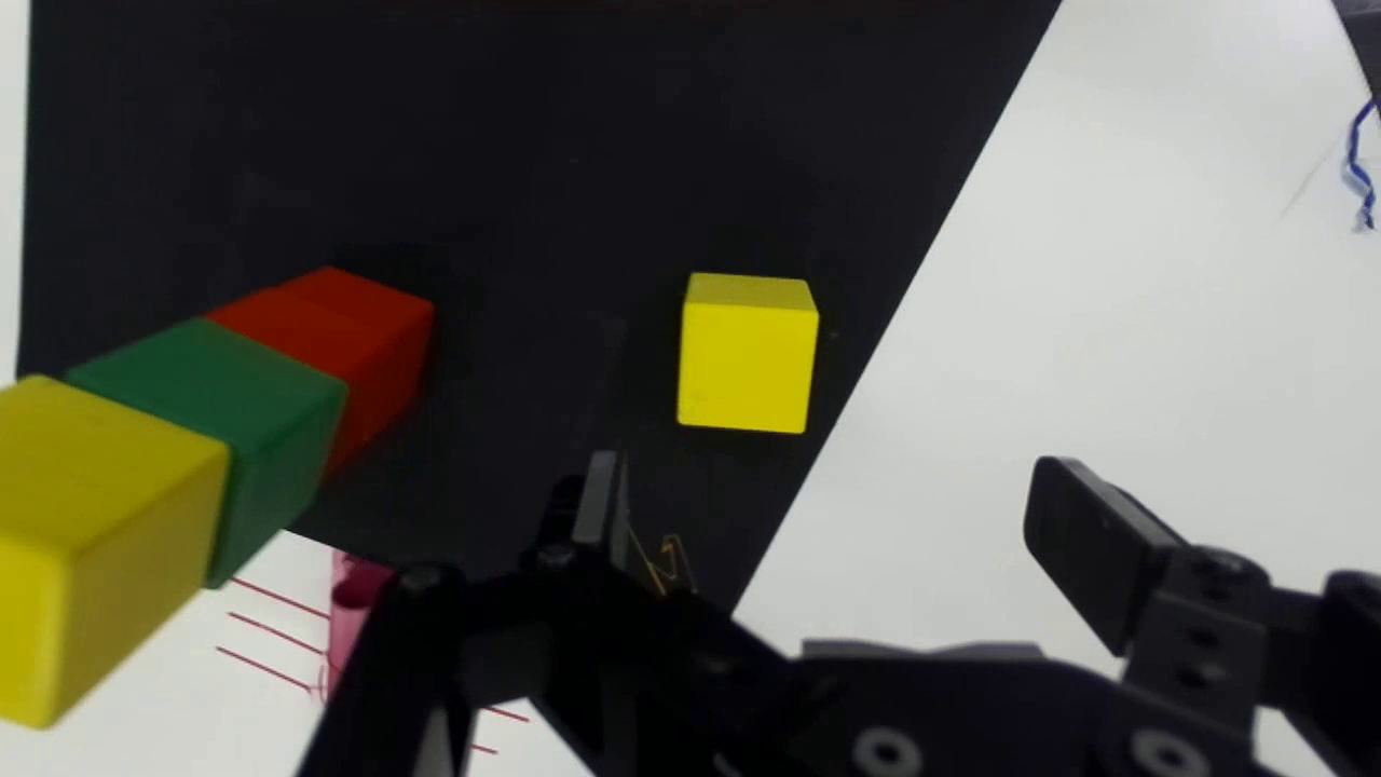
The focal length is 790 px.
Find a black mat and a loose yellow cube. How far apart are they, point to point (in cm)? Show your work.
Black mat: pixel (538, 141), depth ≈ 32.2 cm
Loose yellow cube: pixel (748, 362), depth ≈ 29.0 cm
Difference across the image ≈ 12.3 cm
Depth difference = 32.2 - 29.0 = 3.2 cm
Distance = √(difference across the image² + depth difference²) = √(12.3² + 3.2²) = 12.7 cm
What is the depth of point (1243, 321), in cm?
33.6
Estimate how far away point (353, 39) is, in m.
0.31
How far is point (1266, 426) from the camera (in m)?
0.35
